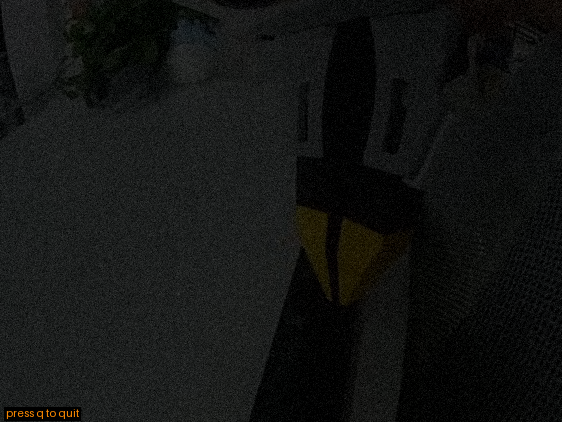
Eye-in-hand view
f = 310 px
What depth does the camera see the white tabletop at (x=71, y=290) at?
It's about 177 mm away.
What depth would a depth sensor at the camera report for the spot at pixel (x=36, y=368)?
Its depth is about 127 mm.
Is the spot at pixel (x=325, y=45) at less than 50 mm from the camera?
No.
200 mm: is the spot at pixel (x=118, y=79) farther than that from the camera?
Yes.
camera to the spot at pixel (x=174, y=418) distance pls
It's about 112 mm away.
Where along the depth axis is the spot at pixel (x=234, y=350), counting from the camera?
142 mm.
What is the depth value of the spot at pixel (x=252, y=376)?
The depth is 131 mm.
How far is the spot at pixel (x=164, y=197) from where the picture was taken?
It's roughly 255 mm from the lens.
